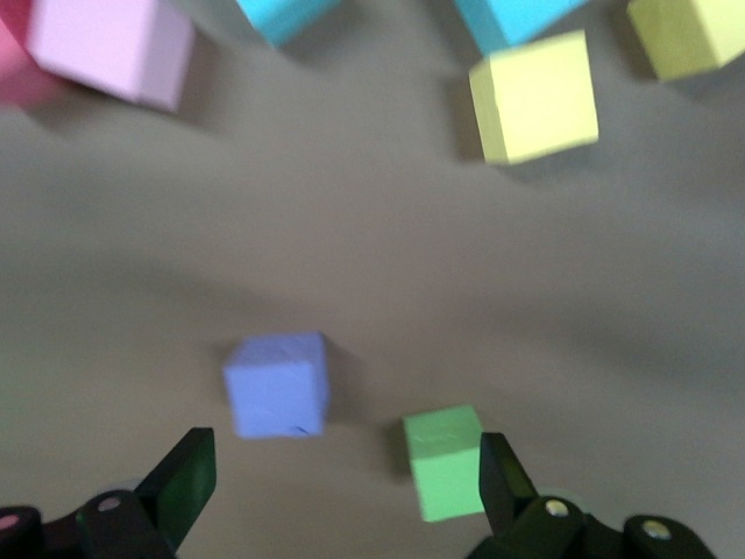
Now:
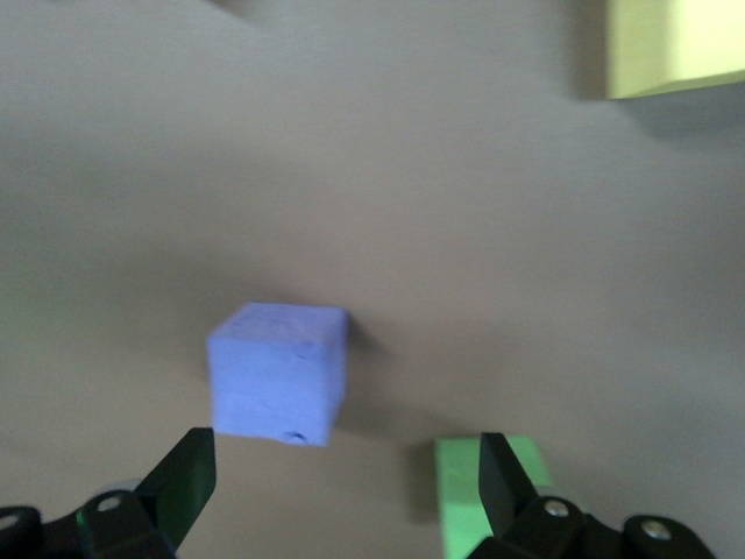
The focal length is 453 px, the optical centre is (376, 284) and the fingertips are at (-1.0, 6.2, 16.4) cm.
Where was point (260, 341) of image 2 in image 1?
[263, 367]
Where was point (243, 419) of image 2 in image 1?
[260, 425]
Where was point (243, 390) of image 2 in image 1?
[256, 403]
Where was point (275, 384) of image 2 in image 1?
[278, 395]
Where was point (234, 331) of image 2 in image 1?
[244, 363]
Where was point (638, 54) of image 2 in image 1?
[491, 136]
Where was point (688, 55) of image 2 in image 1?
[510, 146]
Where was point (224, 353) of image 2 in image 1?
[239, 379]
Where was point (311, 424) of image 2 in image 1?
[309, 420]
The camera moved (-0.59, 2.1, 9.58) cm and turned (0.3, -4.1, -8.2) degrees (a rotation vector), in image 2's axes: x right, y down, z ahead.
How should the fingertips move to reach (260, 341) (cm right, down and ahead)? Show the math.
Match in image 1: (263, 367)
Lens distortion: small
Corrected for the turn = (263, 367) rotated by (-0.3, 4.1, 8.2) degrees = (286, 354)
Parallax in x = 286 - 260 = 26 px
Pixels from centre = 286 - 376 = -90 px
Depth = (focal length * move right - pixels from centre * move ahead) / parallax = (453 * (-0.59) - (-90) * 9.58) / 26 = (-267.27 - (-862.2)) / 26 = 594.93 / 26 = 22.9 cm
Right of the camera = (x - centre x) * depth / focal length = (260 - 376) * 22.9 / 453 = -5.9 cm
Down from the camera = (y - centre y) * depth / focal length = (341 - 284) * 22.9 / 453 = 2.9 cm
Offset = (right, down, depth) - fingertips = (-5.9, 2.9, 22.9) - (-1.0, 6.2, 16.4) = (-4.9, -3.3, 6.5) cm
Between the fingers? no
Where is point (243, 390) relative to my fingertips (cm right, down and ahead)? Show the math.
Match in image 1: (256, 403)
Lens distortion: small
Corrected for the turn = (256, 403) rotated by (-0.3, 4.1, 8.2) degrees = (274, 388)
Parallax in x = 274 - 243 = 31 px
Pixels from centre = 274 - 376 = -102 px
Depth = (focal length * move right - pixels from centre * move ahead) / parallax = (453 * (-0.59) - (-102) * 9.58) / 31 = (-267.27 - (-977.16)) / 31 = 709.89 / 31 = 22.9 cm
Right of the camera = (x - centre x) * depth / focal length = (243 - 376) * 22.9 / 453 = -6.7 cm
Down from the camera = (y - centre y) * depth / focal length = (390 - 284) * 22.9 / 453 = 5.4 cm
Offset = (right, down, depth) - fingertips = (-6.7, 5.4, 22.9) - (-1.0, 6.2, 16.4) = (-5.7, -0.8, 6.5) cm
Between the fingers? no
